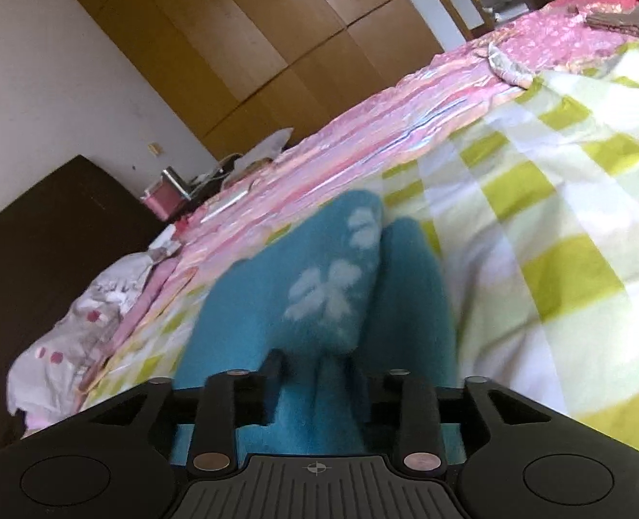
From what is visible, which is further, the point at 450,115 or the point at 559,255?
the point at 450,115

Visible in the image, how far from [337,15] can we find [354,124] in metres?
1.382

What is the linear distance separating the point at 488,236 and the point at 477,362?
0.362 feet

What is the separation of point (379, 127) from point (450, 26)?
1.919 m

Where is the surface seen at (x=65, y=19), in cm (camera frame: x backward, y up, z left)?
(-154.8, 163.8, 170.3)

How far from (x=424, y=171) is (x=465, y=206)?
13.1 centimetres

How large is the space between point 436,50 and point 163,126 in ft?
5.812

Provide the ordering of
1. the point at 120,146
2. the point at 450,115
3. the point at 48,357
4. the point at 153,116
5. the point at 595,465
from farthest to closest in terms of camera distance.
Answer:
the point at 153,116 → the point at 120,146 → the point at 48,357 → the point at 450,115 → the point at 595,465

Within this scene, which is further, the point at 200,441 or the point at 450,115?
the point at 450,115

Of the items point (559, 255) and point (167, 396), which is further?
point (559, 255)

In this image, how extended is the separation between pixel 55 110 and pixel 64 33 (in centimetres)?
74.0

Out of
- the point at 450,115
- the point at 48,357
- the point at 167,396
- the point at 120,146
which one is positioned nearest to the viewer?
the point at 167,396

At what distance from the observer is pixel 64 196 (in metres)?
1.239

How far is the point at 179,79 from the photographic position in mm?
2073

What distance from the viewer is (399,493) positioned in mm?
48

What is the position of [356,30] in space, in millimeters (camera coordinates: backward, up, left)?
(-1776, 1334, -212)

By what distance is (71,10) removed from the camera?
1.603 metres

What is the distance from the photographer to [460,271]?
25.2cm

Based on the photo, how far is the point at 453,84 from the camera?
62.7 cm

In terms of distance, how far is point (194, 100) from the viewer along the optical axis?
7.095ft

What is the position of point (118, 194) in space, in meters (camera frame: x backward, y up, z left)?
(-1.456, 0.304, 0.924)

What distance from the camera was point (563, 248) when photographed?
0.621 ft

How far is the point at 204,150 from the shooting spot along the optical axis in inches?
93.32
